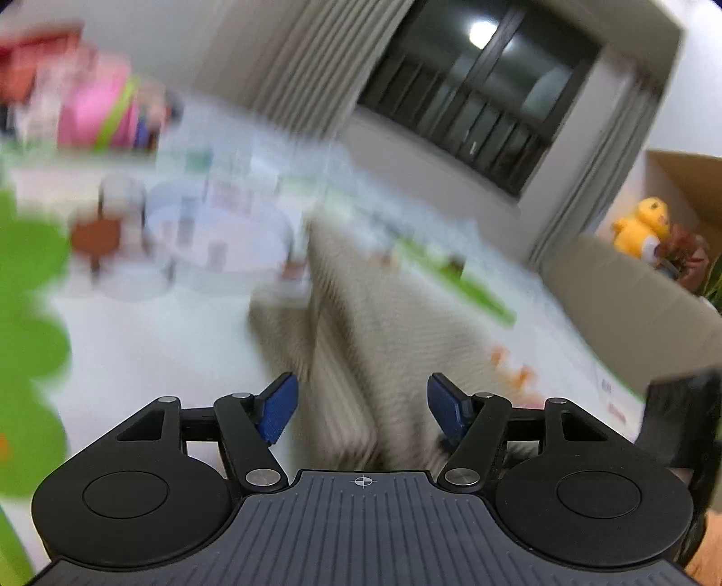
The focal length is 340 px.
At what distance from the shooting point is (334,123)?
6.076ft

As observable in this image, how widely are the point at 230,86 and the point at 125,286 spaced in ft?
6.42

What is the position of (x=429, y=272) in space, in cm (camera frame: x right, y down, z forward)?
(10.9, -4.3, 53.8)

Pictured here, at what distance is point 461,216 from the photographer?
2049 mm

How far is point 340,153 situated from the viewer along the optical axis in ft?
4.10

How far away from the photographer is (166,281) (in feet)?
0.70

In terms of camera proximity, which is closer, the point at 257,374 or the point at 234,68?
the point at 257,374

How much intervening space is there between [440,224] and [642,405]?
76.8 centimetres

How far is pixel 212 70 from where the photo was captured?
1342mm

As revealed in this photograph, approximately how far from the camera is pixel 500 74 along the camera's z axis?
5.564 feet

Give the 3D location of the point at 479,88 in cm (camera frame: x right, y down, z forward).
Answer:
(75.0, -135.0, 176.1)

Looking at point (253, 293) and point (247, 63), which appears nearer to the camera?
point (253, 293)

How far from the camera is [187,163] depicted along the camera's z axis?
393mm

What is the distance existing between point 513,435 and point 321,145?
1.31 metres

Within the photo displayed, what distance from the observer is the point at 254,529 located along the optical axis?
4.4 centimetres

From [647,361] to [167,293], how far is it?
0.95m

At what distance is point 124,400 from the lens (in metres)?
0.13

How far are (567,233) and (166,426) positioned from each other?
2186mm

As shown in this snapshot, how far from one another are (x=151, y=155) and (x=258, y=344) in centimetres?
33.4

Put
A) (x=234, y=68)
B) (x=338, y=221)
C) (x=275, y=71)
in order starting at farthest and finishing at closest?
(x=275, y=71) → (x=234, y=68) → (x=338, y=221)

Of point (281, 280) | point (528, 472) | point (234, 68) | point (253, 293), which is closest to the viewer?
point (528, 472)

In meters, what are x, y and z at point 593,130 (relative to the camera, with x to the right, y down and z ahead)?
(1.493, -1.083, 1.594)

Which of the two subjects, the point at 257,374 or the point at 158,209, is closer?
the point at 257,374
